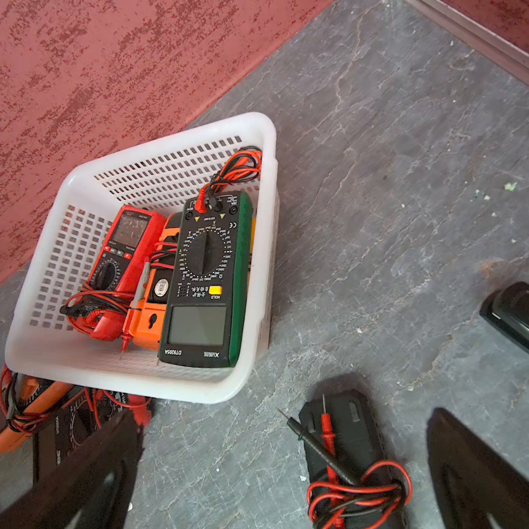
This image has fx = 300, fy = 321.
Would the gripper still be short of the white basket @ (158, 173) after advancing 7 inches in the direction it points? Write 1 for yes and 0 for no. 1
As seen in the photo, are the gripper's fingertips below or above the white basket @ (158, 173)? Below
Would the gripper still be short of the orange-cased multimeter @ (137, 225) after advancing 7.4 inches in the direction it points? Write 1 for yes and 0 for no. 1
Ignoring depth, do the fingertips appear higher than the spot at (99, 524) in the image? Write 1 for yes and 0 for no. 1
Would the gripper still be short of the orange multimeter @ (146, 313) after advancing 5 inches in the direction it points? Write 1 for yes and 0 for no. 1
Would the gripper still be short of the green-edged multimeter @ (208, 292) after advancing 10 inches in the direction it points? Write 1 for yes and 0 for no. 0
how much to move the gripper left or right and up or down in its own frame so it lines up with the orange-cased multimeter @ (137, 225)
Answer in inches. 7.8 inches to the left / 2.2 inches down
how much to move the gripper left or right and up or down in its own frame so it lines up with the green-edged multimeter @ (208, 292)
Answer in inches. 2.8 inches to the left / 2.7 inches down
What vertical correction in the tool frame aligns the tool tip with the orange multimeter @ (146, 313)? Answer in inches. 4.8 inches down
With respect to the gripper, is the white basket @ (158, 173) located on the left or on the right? Left
